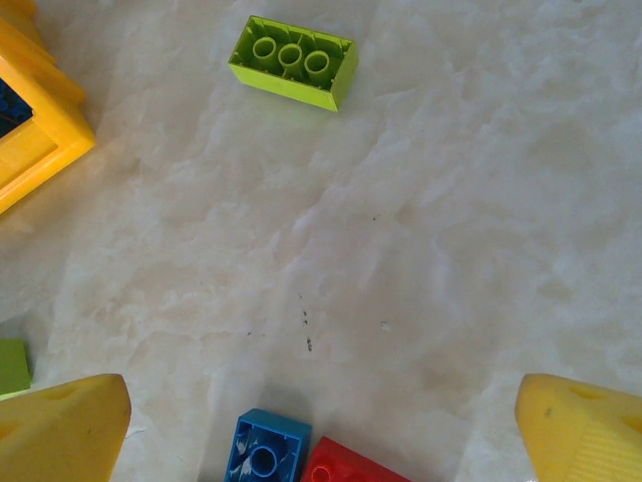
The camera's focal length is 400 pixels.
Question: To bring the yellow-orange container at pixel (x=56, y=136) to the green brick at pixel (x=306, y=65), should the robot move it toward the left or the right side of the image?
Answer: Right.

Question: Someone wants to drag the yellow-orange container at pixel (x=56, y=136) to the blue brick at pixel (x=268, y=452). Do they drag it right or left in the picture?
Answer: Right.

Question: Moving the blue brick at pixel (x=268, y=452) toward the green brick at pixel (x=306, y=65): up or down, as seen in the picture?
Answer: Up.

Question: can you tell me if the blue brick at pixel (x=268, y=452) is down or up from the yellow-orange container at pixel (x=56, y=136) in the picture?
Answer: Down.

